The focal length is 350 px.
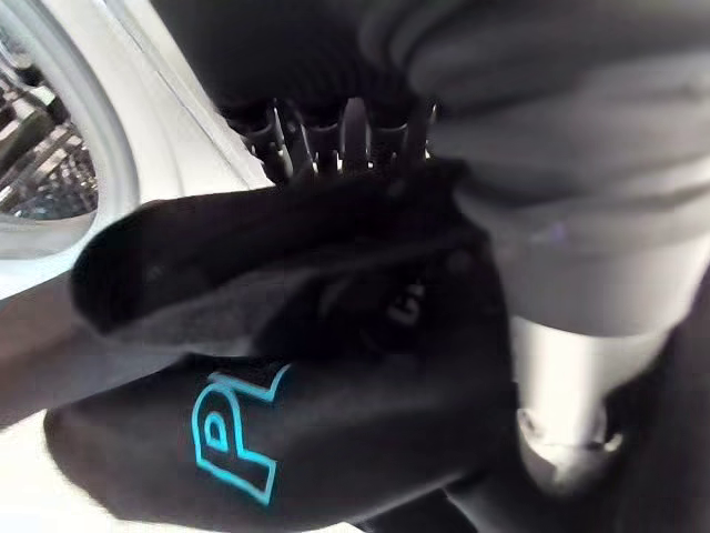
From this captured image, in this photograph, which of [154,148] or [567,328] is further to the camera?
[154,148]

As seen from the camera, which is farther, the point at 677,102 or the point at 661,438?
the point at 661,438

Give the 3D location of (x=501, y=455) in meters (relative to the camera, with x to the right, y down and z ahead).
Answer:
(0.032, 0.039, 0.081)

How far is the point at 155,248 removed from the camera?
85 millimetres

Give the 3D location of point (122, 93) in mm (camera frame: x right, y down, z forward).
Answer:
(-180, -142, 258)

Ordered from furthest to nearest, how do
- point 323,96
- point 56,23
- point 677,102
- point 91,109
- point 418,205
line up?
point 91,109 → point 56,23 → point 323,96 → point 418,205 → point 677,102

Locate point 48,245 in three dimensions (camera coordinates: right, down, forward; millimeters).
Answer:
(-329, -40, 362)

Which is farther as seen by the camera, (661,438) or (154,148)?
(154,148)

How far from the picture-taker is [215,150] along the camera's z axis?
0.296m

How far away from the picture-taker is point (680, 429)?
0.222ft

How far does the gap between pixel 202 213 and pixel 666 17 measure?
89 millimetres

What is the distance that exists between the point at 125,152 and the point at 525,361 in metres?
0.344

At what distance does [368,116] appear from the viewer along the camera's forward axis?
0.120 metres

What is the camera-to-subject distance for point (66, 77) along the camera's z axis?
24.6cm

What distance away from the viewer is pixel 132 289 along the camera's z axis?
0.087m

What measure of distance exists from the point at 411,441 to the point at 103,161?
0.345m

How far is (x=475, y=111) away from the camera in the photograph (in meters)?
0.051

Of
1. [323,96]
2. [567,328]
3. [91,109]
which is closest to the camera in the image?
[567,328]

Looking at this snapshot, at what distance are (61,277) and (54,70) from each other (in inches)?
8.90

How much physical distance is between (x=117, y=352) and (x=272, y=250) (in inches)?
1.94

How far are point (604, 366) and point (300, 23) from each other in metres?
0.126

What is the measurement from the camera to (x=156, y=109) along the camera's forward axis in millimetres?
268

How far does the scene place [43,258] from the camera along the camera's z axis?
1.190ft
